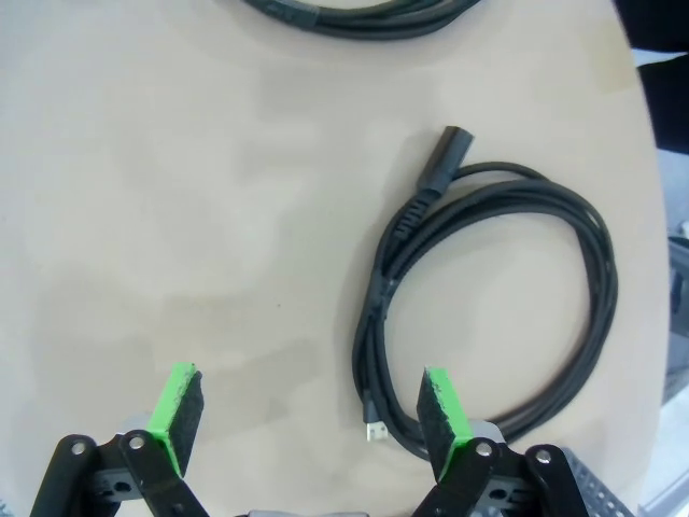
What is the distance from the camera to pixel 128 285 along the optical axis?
0.575ft

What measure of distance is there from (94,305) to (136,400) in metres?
0.060

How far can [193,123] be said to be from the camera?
0.523ft

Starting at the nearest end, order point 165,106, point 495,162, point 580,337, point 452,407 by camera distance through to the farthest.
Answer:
point 452,407, point 165,106, point 495,162, point 580,337

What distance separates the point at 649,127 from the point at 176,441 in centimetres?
28.8

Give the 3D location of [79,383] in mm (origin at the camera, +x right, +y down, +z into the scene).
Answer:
(-157, 69, 186)

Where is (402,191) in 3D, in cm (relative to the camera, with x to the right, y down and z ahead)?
(2.7, -3.5, 17.8)

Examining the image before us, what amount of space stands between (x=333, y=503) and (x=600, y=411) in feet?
0.673

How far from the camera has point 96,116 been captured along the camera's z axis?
15.2 cm

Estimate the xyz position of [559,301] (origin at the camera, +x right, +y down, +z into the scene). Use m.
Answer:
(0.125, 0.020, 0.203)

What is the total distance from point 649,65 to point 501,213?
0.573 m

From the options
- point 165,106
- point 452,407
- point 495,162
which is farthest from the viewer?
point 495,162

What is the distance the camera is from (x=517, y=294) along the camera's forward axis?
0.199 metres

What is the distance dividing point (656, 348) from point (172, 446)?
0.316 metres

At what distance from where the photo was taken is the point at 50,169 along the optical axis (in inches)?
6.08

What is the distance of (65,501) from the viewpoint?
0.059m

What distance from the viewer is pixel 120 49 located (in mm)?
144

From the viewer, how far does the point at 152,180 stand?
0.164m

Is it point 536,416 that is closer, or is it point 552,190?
point 552,190

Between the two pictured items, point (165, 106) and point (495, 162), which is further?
point (495, 162)

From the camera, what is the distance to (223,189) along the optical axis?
16.9 centimetres

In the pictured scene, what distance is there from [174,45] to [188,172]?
62 millimetres
